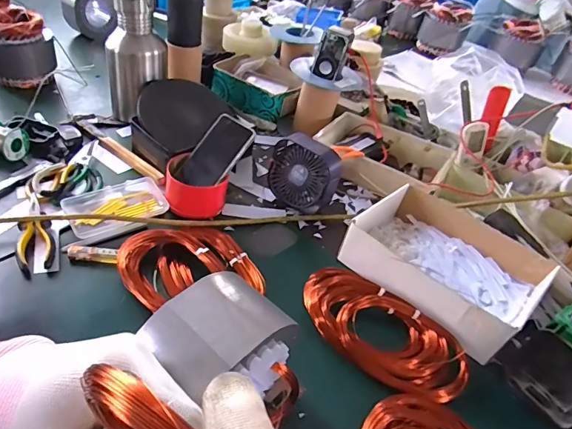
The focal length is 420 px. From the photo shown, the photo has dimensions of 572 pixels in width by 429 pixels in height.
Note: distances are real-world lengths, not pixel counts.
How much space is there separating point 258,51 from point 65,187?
69.0 cm

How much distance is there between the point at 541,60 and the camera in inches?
66.97

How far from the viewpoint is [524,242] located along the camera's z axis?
26.49 inches

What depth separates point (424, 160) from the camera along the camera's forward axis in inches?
35.67

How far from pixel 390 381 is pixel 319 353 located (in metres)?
0.10

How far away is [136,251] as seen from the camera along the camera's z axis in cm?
57.6

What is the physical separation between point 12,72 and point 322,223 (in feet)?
2.82

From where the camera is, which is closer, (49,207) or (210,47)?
(49,207)

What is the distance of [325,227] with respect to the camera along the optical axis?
745 millimetres

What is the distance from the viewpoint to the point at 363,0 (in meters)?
1.62

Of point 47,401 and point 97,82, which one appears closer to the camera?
point 47,401

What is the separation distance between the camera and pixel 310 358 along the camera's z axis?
59.0cm

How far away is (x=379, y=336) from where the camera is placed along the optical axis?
600mm

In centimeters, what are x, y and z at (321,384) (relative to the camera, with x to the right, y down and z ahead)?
(4.5, 23.2, 57.2)

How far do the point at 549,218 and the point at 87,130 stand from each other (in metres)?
0.85

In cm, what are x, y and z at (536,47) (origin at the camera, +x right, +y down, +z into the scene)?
(77.2, -52.2, 145.4)

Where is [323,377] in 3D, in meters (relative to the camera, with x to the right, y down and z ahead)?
(0.048, 0.223, 0.574)

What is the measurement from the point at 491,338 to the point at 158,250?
456 mm

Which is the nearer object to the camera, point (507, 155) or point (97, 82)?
point (507, 155)

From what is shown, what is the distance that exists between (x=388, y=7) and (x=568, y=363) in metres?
1.49

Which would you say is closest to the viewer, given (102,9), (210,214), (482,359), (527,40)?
(482,359)

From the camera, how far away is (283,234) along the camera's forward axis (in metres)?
0.69

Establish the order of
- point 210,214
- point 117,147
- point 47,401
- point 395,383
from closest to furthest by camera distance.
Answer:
point 47,401 → point 395,383 → point 210,214 → point 117,147
